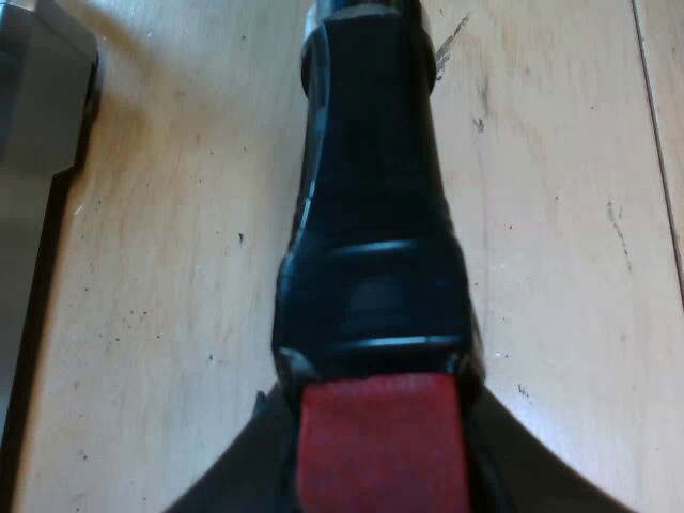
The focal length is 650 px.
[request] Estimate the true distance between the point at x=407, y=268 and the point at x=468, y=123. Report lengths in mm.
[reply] They're about 201 mm apart.
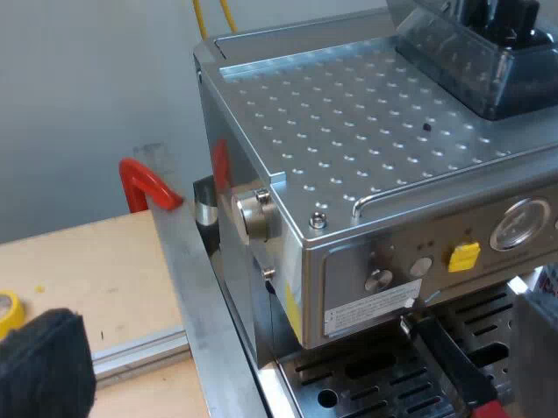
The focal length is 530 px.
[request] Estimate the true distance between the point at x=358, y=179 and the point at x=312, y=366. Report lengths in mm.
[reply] They're about 276 mm apart.
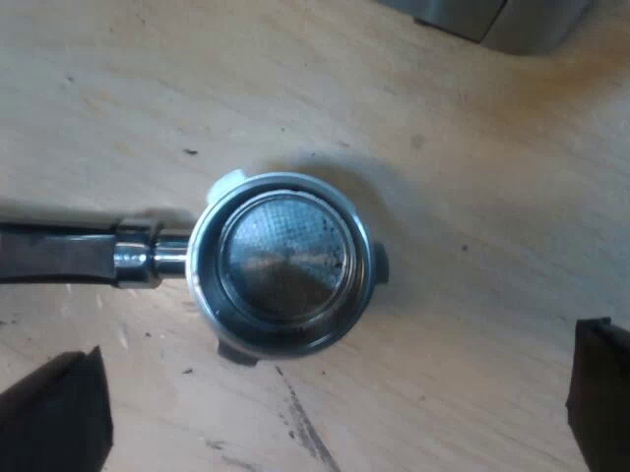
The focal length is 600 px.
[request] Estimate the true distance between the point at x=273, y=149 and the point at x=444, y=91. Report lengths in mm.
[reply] They're about 64 mm apart.
